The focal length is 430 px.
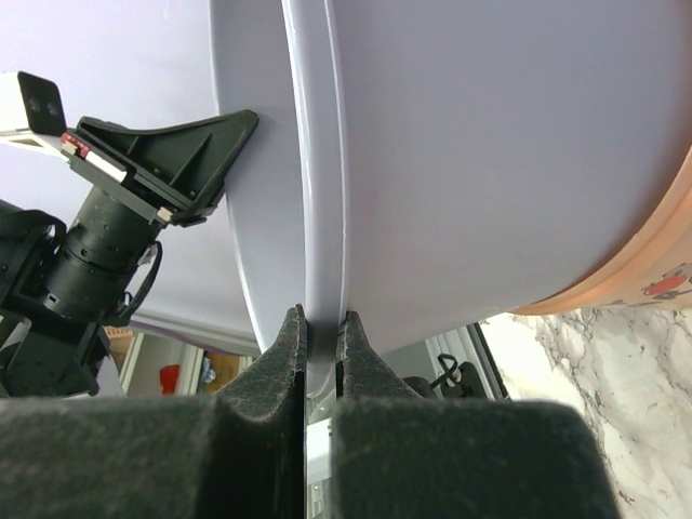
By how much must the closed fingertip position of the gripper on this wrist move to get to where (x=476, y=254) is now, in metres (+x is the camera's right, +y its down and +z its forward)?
(0.049, -0.022, -0.006)

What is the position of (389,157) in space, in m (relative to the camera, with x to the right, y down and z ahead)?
(0.011, -0.029, 0.116)

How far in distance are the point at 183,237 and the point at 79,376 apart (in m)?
0.334

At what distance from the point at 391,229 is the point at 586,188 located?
0.075 meters

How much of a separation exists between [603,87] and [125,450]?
0.159 meters

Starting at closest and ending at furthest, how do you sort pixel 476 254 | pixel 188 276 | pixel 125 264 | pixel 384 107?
pixel 384 107, pixel 476 254, pixel 125 264, pixel 188 276

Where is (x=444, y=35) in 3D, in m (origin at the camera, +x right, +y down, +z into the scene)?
(0.025, -0.060, 0.111)

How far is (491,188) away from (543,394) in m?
0.443

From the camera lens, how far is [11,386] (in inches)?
12.77

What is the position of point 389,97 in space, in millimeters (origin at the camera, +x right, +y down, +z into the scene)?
(11, -43, 111)

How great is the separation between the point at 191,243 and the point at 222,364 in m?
1.970

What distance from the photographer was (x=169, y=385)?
2322 millimetres

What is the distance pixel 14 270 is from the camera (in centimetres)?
29.8

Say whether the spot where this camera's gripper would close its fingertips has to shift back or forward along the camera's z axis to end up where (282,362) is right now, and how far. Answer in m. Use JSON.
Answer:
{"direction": "back", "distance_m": 0.055}

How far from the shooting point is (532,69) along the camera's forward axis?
12.3 centimetres

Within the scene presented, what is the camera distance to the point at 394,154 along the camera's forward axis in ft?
0.383

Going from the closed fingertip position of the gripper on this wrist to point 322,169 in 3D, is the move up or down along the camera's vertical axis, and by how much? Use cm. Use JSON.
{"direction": "up", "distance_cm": 4.3}

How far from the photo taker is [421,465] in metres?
0.031

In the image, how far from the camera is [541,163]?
13.6 centimetres

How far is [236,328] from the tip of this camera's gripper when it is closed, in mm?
687

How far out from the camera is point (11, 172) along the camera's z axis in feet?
1.977

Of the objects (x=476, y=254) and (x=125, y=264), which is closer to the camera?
(x=476, y=254)

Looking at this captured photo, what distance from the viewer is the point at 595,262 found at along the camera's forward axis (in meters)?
0.170

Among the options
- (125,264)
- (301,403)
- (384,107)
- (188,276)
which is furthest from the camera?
(188,276)

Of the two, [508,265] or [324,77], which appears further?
[508,265]

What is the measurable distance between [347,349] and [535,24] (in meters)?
0.106

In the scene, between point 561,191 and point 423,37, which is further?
point 561,191
